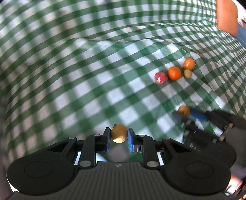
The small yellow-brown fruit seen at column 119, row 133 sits 13.3 cm from the camera.
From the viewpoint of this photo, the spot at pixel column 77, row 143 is 9.0 cm away.
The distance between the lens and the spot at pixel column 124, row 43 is 31.6 cm.
